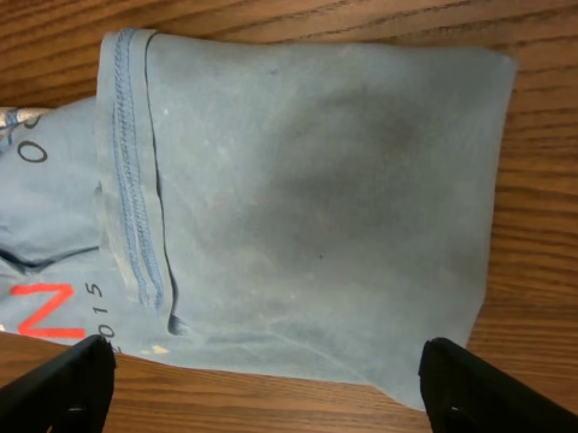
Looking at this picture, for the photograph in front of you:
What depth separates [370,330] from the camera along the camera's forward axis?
208 mm

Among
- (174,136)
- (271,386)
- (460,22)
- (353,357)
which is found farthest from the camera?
(271,386)

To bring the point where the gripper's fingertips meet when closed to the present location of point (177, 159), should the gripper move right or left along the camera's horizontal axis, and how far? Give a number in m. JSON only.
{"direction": "left", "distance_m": 0.048}

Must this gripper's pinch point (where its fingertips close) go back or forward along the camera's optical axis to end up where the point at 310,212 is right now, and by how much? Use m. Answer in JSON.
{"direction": "forward", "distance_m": 0.092}

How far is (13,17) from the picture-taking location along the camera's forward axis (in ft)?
0.656

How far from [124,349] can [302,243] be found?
162 mm

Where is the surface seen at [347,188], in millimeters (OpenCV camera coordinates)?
(26, -13, 181)

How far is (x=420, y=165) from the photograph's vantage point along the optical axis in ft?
0.574

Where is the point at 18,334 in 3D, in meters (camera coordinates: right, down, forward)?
(-0.219, 0.096, 0.303)

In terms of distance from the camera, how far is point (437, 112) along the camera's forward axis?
0.547 ft

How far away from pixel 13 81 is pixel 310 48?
0.174 m

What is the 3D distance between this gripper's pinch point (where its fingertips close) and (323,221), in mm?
101

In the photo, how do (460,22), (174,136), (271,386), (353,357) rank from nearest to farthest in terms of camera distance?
(460,22) → (174,136) → (353,357) → (271,386)

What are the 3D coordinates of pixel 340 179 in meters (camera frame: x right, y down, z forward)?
(0.023, -0.017, 0.180)

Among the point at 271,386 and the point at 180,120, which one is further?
the point at 271,386

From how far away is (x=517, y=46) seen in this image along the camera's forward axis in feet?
0.520

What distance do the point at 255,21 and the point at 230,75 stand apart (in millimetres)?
30

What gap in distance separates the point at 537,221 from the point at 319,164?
102 mm

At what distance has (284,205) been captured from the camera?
7.35 inches

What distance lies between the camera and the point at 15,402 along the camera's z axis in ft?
0.192

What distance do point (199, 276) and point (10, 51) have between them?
16.5 centimetres

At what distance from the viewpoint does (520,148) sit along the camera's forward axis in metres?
0.172

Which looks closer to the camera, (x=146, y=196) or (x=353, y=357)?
(x=146, y=196)

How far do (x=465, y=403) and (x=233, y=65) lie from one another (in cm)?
14.8

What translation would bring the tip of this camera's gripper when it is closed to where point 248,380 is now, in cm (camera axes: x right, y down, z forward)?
(-2.2, 7.6, 16.7)

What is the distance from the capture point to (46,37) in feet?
0.657

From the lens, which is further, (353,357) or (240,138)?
(353,357)
